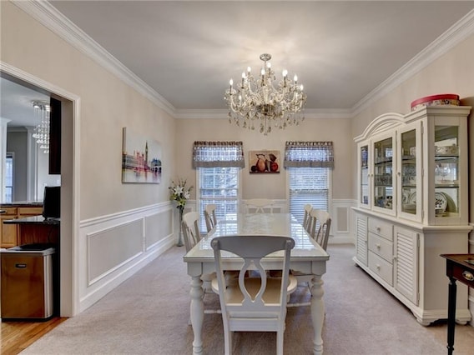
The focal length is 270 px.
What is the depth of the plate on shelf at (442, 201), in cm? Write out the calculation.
Opposite edges: (441, 191), (441, 213)
True size ≈ 19.8 cm
Size in pixels = 213 - 191 = 22 px
Depth = focal length * true size / size in pixels = 270 * 19.8 / 22 = 243.0 cm
